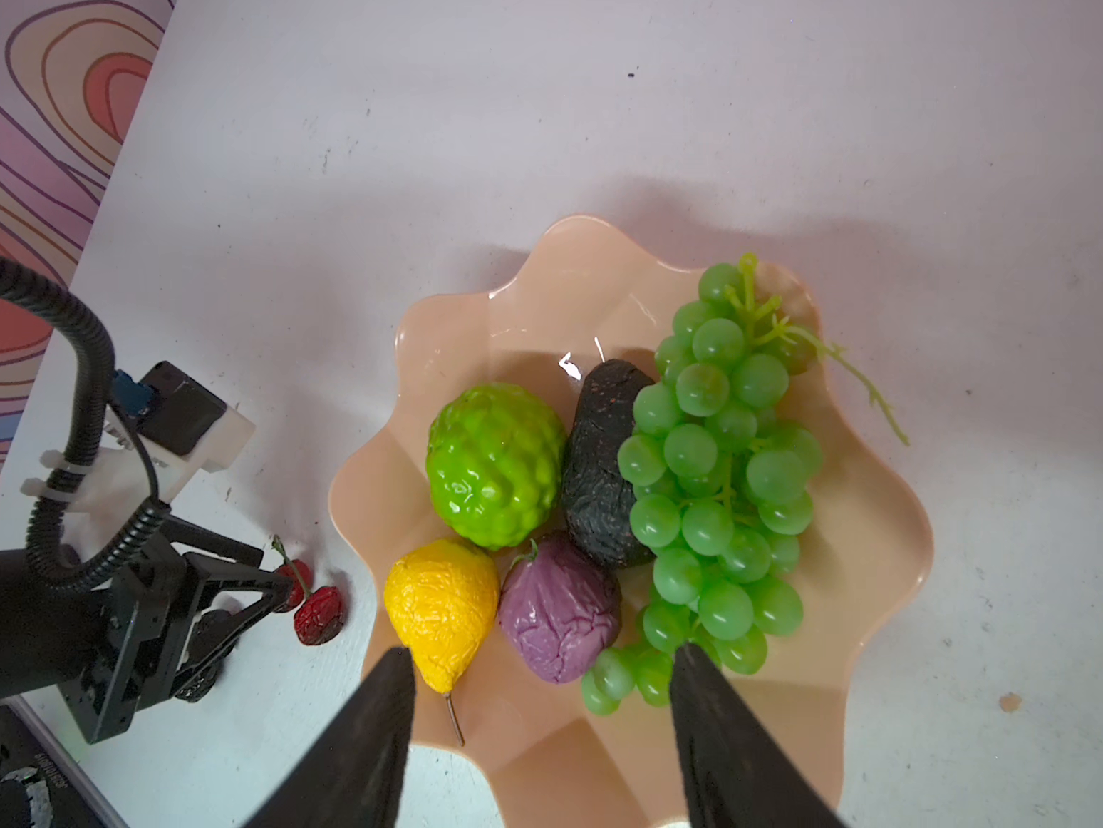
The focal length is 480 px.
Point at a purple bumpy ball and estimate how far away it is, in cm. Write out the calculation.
Pixel: (562, 598)
Edges: (512, 569), (602, 649)
Span in the image = sqrt((602 - 512)^2 + (649 - 569)^2) = 120 px
Real span: about 5.0 cm
Distance from the camera = focal length * real span / span in the image = 480 * 5.0 / 120 = 20.0 cm
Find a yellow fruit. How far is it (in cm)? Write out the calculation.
Pixel: (443, 583)
Edges: (387, 578), (485, 637)
Span in the image = sqrt((485 - 387)^2 + (637 - 578)^2) = 114 px
Real span: about 5.0 cm
Distance from the camera = focal length * real span / span in the image = 480 * 5.0 / 114 = 21.1 cm
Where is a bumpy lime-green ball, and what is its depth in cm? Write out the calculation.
Pixel: (495, 440)
Edges: (428, 455), (560, 476)
Span in the image = sqrt((560 - 428)^2 + (476 - 455)^2) = 134 px
Real span: about 6.0 cm
Distance from the camera = focal length * real span / span in the image = 480 * 6.0 / 134 = 21.5 cm
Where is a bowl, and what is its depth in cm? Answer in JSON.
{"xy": [571, 767], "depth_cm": 20.6}
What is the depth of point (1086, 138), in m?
0.215
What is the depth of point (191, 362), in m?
0.413
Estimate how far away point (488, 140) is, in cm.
33.7
